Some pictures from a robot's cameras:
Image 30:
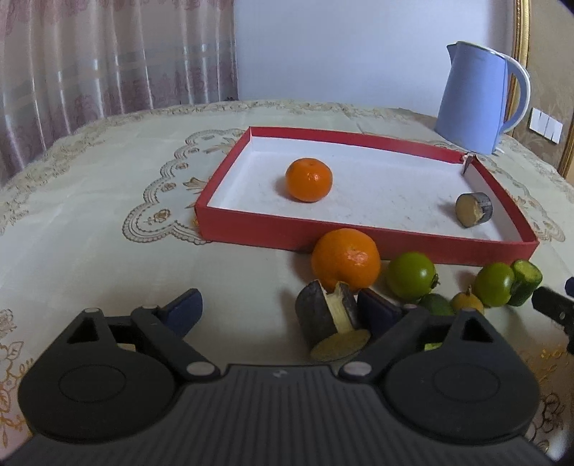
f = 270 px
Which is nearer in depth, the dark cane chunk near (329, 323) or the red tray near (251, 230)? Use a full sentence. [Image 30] Between the dark cane chunk near (329, 323) and the red tray near (251, 230), the one more in the foreground is the dark cane chunk.
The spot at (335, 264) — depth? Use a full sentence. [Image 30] In camera coordinates, the spot at (335, 264) has a depth of 150 millimeters.
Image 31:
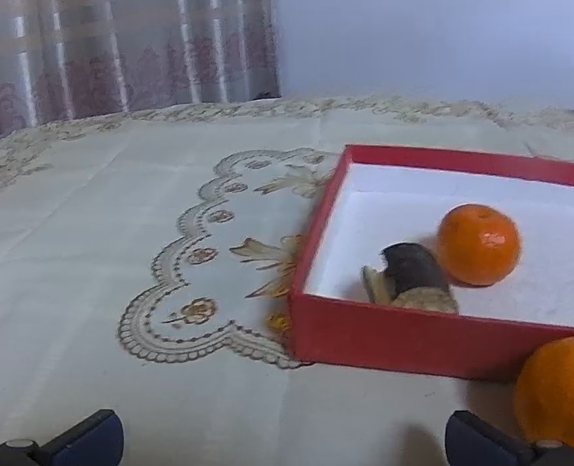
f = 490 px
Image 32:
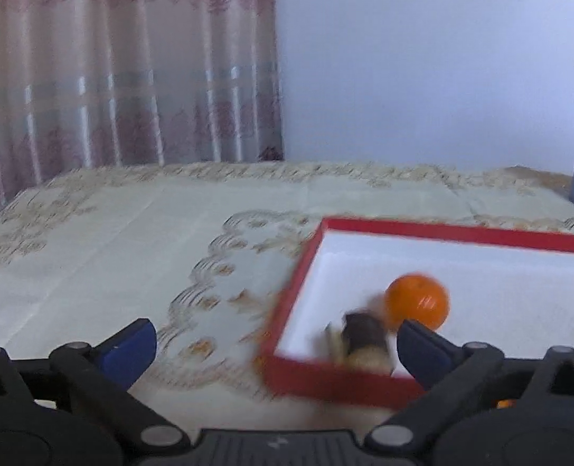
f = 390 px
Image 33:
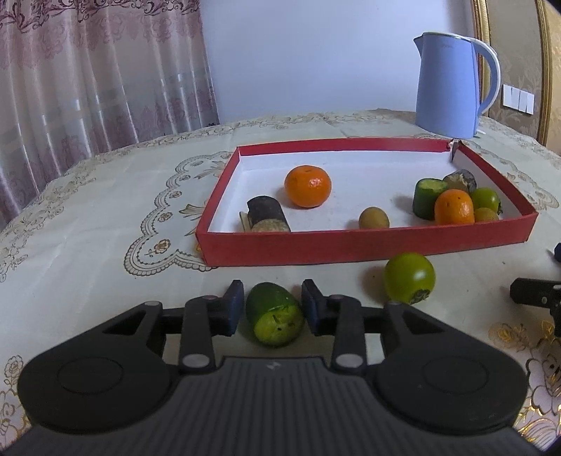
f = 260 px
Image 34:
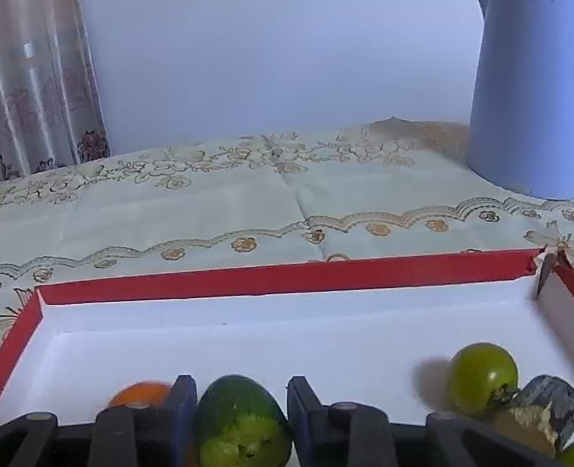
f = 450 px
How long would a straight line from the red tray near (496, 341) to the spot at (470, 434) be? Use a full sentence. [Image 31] Taking depth into account, the red tray near (496, 341) and the spot at (470, 434) are 64 millimeters apart.
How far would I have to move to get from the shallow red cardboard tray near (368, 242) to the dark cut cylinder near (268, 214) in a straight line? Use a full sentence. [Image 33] Taking depth into account, the shallow red cardboard tray near (368, 242) and the dark cut cylinder near (268, 214) are 74 millimeters apart.
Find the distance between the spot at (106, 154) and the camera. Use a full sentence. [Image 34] From where the picture was taken, the spot at (106, 154) is about 1212 millimeters away.
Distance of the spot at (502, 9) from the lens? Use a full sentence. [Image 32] The estimated depth of the spot at (502, 9) from the camera is 848 millimeters.
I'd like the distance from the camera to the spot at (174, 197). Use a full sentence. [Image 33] The spot at (174, 197) has a depth from the camera of 303 millimeters.
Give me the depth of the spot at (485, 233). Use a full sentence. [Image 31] Along the camera's viewing axis, the spot at (485, 233) is 222 millimeters out.
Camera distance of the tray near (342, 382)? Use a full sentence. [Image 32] Measured from the camera, the tray near (342, 382) is 187 millimeters away.
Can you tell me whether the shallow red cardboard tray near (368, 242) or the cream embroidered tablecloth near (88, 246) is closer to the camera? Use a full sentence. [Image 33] Of the shallow red cardboard tray near (368, 242) and the cream embroidered tablecloth near (88, 246), nearest the camera position is the shallow red cardboard tray.
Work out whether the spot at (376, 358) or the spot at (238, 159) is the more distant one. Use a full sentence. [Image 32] Given the spot at (376, 358) and the spot at (238, 159), the farther one from the lens is the spot at (238, 159).
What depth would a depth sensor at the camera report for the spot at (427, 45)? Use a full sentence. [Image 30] From where the picture was taken, the spot at (427, 45) is about 766 millimeters away.
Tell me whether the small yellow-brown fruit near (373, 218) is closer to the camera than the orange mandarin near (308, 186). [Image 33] yes
